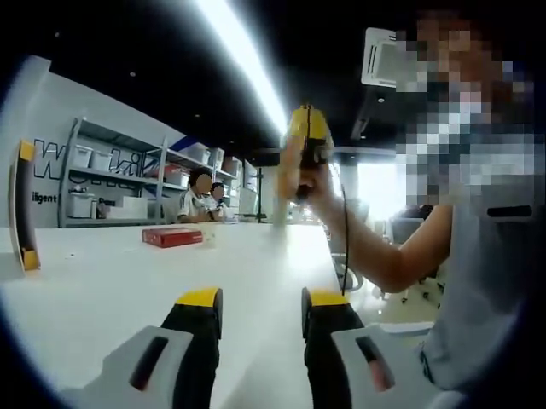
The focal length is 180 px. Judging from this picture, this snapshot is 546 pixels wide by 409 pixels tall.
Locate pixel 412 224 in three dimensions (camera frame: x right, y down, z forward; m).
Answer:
(1.303, 0.162, 1.247)

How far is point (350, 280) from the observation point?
98.3cm

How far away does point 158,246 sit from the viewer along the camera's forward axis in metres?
0.554

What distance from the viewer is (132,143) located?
2095 millimetres

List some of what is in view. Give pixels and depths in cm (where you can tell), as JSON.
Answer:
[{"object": "white table", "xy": [101, 281]}, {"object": "red box", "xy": [172, 235], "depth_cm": 59.2}]

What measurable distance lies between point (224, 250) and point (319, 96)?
2.879 m

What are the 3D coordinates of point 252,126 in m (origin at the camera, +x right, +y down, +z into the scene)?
(-0.353, -1.787, 3.741)

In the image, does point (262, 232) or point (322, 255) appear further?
point (262, 232)

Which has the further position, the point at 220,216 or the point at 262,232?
the point at 220,216

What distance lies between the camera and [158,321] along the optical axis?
17.0 cm

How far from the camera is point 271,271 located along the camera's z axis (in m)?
0.427

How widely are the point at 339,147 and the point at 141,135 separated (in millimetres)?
4518

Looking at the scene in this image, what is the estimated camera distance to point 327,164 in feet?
0.908

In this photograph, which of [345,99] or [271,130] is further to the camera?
[271,130]

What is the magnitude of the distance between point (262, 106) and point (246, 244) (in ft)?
9.631

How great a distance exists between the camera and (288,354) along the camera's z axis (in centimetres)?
14.3

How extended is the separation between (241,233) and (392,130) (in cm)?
374.2

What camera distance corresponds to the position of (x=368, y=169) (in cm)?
428.6
